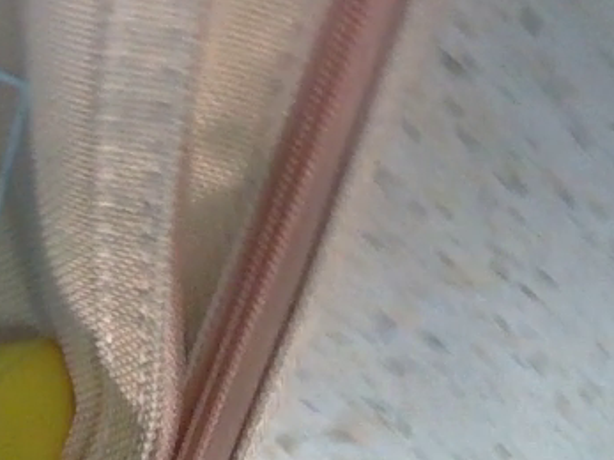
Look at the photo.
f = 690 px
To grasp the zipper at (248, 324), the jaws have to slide left.
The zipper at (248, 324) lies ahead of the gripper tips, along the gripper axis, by 0.8 inches.
